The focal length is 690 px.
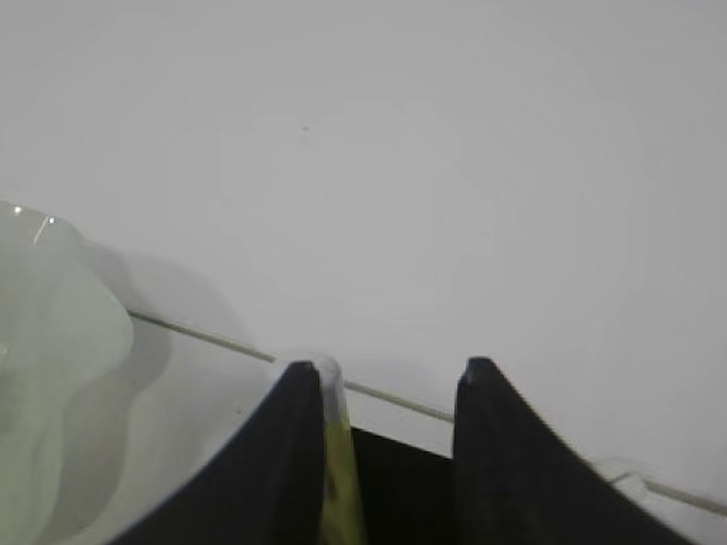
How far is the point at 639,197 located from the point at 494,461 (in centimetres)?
32.1

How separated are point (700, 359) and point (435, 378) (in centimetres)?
11.3

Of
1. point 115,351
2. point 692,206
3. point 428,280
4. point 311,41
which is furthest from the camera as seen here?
point 311,41

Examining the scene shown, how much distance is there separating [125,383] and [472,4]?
40.6 cm

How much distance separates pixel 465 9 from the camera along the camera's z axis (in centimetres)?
54.6

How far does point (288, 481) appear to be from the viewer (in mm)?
86

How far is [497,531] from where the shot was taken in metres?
0.087

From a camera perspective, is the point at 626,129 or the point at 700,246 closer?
the point at 700,246

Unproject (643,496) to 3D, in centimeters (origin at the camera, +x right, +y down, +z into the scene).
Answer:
(10.2, 8.1, 25.6)

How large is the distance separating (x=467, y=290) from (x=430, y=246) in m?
0.035

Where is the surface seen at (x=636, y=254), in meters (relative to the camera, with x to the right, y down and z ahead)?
(0.135, -0.009, 0.342)

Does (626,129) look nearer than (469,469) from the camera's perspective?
No

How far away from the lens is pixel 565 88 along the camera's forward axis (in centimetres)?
45.6

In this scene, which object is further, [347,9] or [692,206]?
[347,9]

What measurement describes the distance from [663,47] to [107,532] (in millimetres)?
458

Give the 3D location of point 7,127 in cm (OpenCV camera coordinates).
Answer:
(-22.6, -9.3, 45.2)

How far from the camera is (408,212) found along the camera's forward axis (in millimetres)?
375

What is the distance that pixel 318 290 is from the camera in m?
0.337

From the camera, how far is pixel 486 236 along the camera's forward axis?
35.8 centimetres

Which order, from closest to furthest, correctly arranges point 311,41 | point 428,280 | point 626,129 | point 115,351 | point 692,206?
point 115,351
point 428,280
point 692,206
point 626,129
point 311,41

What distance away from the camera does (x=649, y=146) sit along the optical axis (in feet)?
1.329

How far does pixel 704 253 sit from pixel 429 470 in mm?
239

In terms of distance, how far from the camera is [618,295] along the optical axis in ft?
1.062
